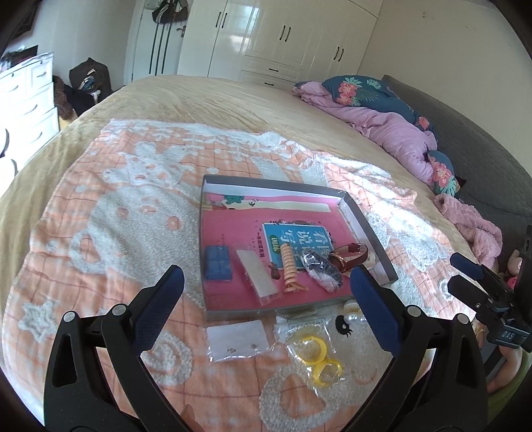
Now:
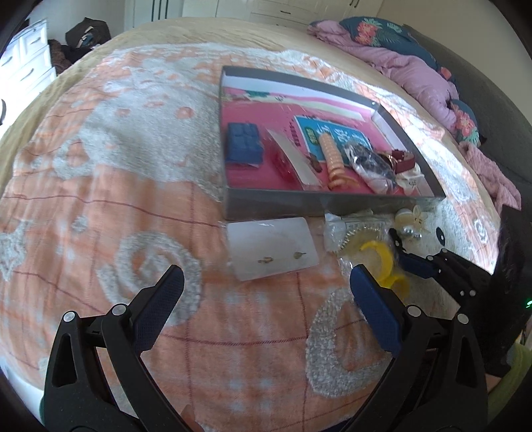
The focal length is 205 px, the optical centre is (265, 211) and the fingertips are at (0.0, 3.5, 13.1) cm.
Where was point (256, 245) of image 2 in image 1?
[226, 341]
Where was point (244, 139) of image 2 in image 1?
[218, 263]
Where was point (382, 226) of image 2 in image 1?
[321, 322]
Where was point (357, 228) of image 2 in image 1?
[298, 327]
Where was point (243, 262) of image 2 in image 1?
[218, 351]
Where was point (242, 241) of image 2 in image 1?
[217, 339]
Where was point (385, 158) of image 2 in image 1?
[336, 260]
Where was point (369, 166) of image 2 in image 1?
[320, 270]
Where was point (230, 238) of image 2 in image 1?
[209, 337]
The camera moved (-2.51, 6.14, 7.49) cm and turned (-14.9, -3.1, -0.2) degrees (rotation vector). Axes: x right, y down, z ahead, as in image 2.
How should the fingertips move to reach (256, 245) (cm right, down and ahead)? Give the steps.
Match in image 1: (226, 341)
Lens distortion: too large to triangulate
Depth by eye ≈ 13.5 cm
Right of the camera = (x - centre x) · depth / focal length = (256 - 265) · 13.5 / 205 = -0.6 cm
Down from the camera = (y - centre y) · depth / focal length = (245 - 211) · 13.5 / 205 = 2.2 cm
Offset = (right, down, depth) - fingertips = (-0.6, 2.2, 13.5) - (0.0, 3.5, 13.1) = (-0.6, -1.3, 0.4) cm
Between the fingers? maybe
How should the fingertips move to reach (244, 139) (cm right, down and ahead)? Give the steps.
Match in image 1: (218, 263)
Lens distortion: too large to triangulate
Depth by eye ≈ 17.1 cm
Right of the camera ≈ -1.9 cm
Down from the camera ≈ -6.3 cm
Offset = (right, down, depth) - fingertips = (-1.9, -6.3, 17.1) - (0.0, 3.5, 13.1) = (-1.9, -9.8, 4.0) cm
Between the fingers? no
